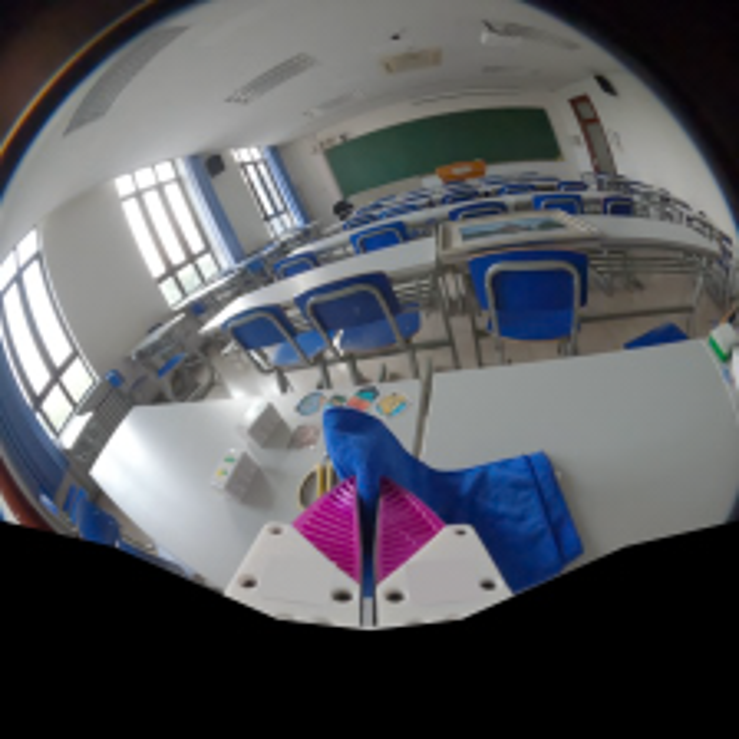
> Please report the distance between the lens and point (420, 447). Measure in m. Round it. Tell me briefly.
Maybe 0.37m.
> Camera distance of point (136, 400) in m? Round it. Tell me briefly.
It's roughly 2.53m from the lens.
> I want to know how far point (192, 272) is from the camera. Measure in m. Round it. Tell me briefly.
Somewhere near 4.04m.
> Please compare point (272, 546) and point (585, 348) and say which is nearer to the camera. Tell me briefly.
Point (272, 546) is closer to the camera.
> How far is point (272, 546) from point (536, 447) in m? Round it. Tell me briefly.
Roughly 0.32m.
